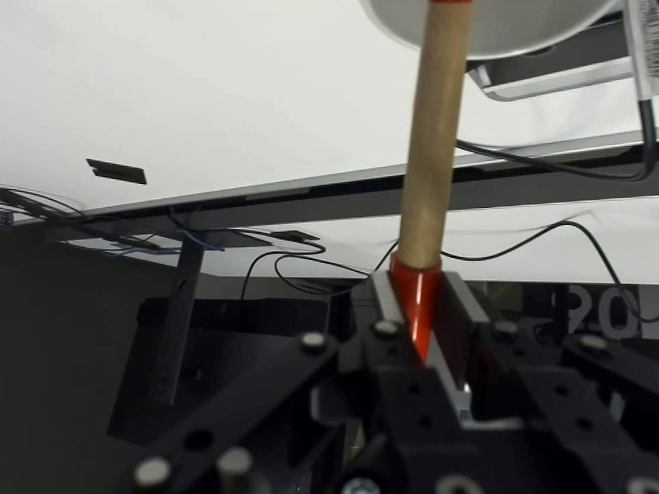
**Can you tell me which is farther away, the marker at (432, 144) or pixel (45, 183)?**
pixel (45, 183)

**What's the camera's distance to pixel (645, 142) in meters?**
0.28

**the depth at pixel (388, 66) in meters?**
0.39

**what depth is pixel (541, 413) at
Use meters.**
0.09

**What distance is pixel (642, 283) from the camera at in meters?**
1.10

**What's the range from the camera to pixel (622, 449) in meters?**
0.08

